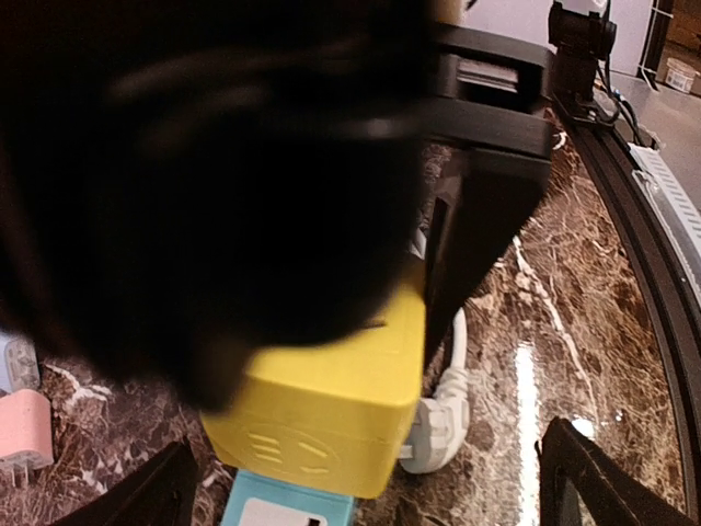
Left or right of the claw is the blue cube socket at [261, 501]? Left, as far as I can tell.
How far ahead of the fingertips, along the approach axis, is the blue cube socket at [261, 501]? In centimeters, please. That'd be 1.3 cm.
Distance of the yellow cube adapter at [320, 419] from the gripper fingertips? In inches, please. About 0.9 in from the yellow cube adapter at [320, 419].
